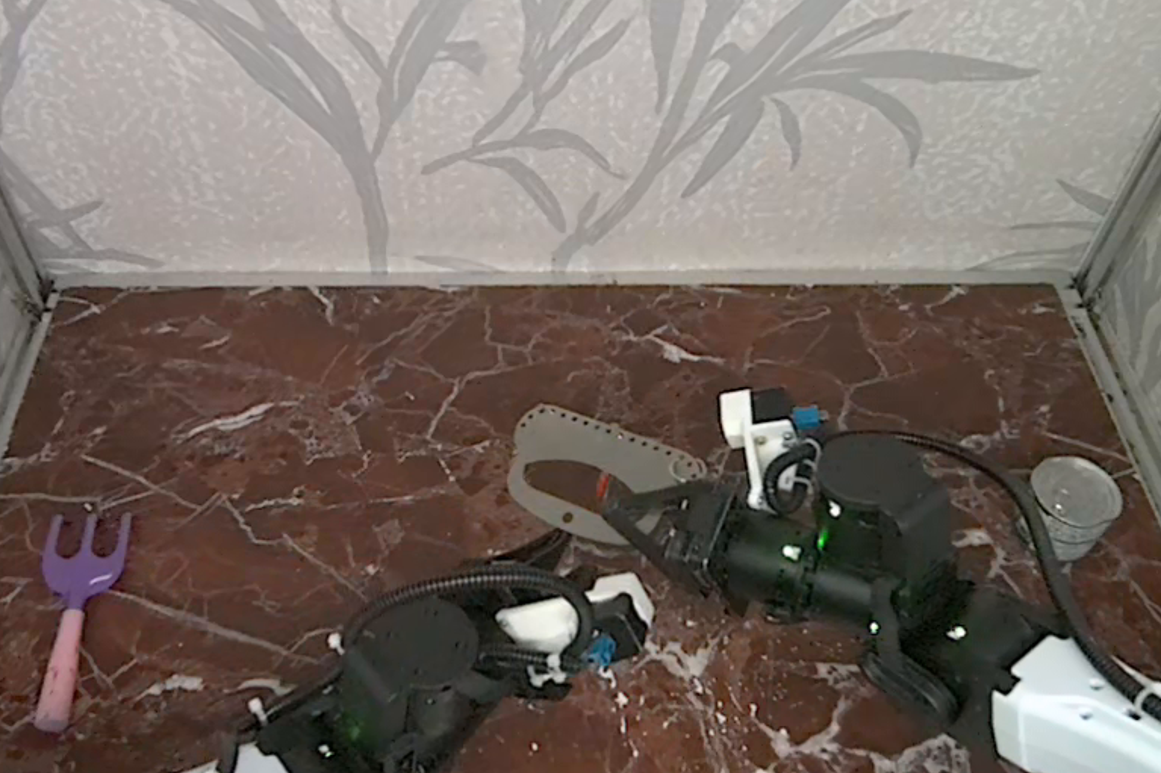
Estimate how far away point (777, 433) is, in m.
0.740
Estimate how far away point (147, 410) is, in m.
1.126
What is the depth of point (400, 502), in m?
1.059
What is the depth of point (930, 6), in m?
1.035
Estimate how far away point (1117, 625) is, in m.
0.982
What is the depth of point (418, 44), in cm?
105.5
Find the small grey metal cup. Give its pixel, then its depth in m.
(1073, 492), 0.992 m
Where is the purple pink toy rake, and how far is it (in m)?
(90, 571), 0.994 m
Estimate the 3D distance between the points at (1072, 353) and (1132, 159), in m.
0.209
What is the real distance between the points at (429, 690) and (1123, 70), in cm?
93.3
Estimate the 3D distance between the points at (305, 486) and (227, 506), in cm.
7.4
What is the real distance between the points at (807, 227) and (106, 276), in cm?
79.4
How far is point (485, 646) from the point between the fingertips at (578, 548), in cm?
12.5
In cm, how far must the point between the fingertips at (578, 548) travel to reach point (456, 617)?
18.4
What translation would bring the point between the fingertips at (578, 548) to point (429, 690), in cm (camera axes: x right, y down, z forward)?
-9.1, 4.6, -19.4
